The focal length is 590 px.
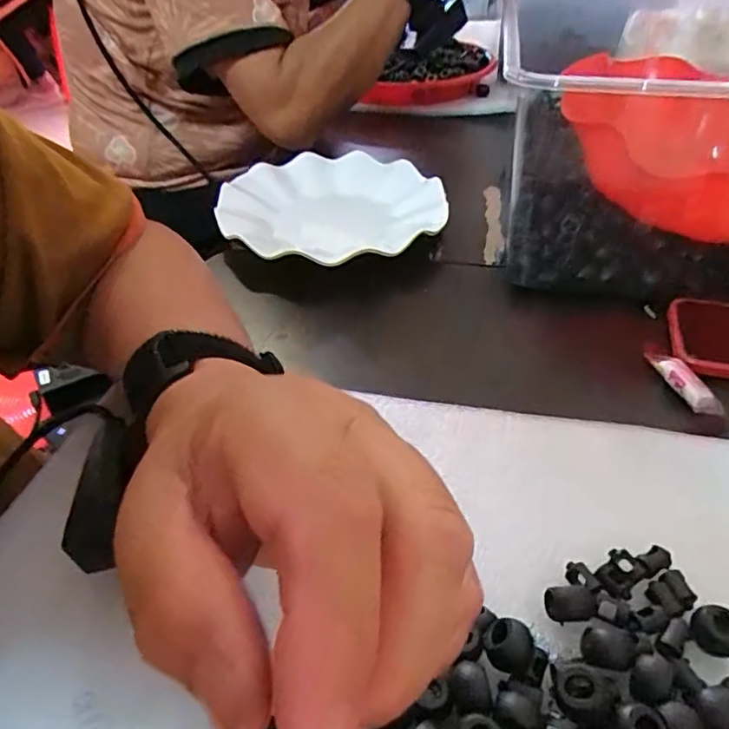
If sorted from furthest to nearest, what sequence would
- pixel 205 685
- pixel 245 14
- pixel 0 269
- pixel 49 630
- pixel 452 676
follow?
pixel 245 14 → pixel 0 269 → pixel 49 630 → pixel 452 676 → pixel 205 685

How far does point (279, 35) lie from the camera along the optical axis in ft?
1.805

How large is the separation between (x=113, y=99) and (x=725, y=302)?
66.7 centimetres

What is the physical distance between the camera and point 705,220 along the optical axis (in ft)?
1.422

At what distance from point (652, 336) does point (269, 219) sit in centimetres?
30.3

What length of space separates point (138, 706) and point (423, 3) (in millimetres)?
585

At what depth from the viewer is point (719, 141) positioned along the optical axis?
1.578 feet

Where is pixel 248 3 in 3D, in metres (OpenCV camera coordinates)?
(-0.106, -0.332, 0.540)

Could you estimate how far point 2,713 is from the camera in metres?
0.206

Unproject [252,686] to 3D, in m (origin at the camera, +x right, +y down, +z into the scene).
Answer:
(-0.020, 0.057, 0.104)

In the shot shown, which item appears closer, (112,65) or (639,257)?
(639,257)

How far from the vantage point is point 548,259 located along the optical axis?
0.410 meters

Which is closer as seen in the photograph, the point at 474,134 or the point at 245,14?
the point at 245,14

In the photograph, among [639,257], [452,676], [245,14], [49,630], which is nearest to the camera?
[452,676]

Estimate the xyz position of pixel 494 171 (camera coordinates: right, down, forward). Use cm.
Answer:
(14.3, -21.3, 65.0)

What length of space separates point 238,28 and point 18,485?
0.443 meters

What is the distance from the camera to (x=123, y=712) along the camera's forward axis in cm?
20.7

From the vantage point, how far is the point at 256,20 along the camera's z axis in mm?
544

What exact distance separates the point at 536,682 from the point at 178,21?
596 millimetres

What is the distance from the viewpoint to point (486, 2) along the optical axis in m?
1.029

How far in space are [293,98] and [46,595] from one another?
1.595 ft

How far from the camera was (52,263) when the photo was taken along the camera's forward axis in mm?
264

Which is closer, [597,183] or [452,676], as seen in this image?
[452,676]
